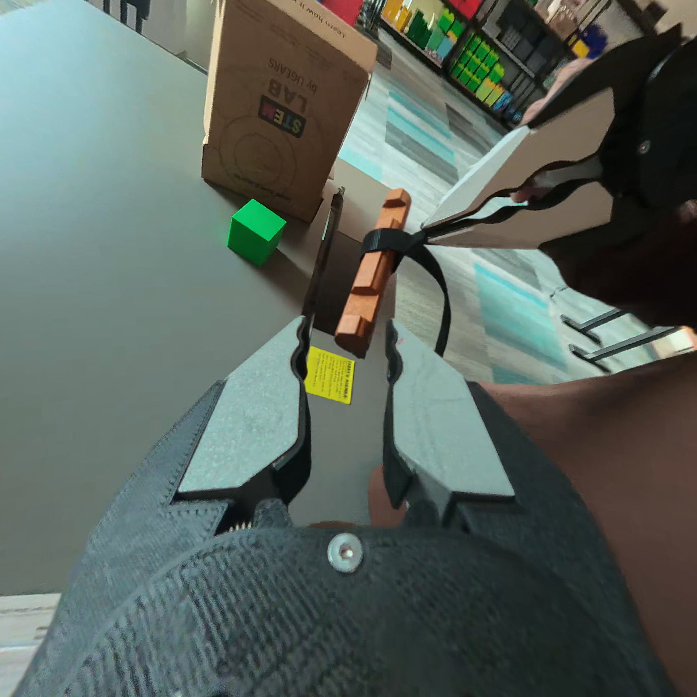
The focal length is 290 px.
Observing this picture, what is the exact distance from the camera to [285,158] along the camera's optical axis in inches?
18.96

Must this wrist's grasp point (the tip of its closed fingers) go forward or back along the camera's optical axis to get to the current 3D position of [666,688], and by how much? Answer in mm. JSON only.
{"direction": "back", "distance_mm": 112}

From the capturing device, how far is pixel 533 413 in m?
0.285

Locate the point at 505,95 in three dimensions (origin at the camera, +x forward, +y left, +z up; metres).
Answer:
(4.896, -2.635, 4.239)

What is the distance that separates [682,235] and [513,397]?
0.196 meters

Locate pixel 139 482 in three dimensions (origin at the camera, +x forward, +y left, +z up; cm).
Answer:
(6.5, 4.6, -3.0)

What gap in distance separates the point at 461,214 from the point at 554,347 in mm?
2800

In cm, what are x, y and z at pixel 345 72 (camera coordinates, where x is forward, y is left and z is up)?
(40.7, 0.4, 38.5)

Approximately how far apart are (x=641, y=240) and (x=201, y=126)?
0.702m

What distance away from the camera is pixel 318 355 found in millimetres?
458

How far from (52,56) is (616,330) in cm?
445.7

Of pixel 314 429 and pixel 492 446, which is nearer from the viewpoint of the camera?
pixel 492 446

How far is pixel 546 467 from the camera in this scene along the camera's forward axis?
6.8 centimetres

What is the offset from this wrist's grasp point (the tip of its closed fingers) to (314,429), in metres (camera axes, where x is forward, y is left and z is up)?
(0.249, 0.047, -0.126)

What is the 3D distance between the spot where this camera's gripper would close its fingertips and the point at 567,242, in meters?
0.132

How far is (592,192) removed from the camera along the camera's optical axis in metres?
0.155

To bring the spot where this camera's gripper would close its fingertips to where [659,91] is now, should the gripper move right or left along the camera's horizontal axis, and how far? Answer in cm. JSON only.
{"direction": "right", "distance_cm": 14.5}

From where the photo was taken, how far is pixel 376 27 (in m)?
4.148

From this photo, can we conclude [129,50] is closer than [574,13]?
Yes

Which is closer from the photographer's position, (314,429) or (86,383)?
(86,383)

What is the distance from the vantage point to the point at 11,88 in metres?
0.412

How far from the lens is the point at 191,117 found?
21.96 inches

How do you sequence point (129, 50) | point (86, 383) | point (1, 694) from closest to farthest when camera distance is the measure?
point (1, 694)
point (86, 383)
point (129, 50)

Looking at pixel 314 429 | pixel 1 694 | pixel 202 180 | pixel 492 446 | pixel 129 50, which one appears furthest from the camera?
pixel 129 50

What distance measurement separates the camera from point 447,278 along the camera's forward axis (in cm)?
212.2

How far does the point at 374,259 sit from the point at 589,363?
3.221 m

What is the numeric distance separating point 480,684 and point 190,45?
268.9cm
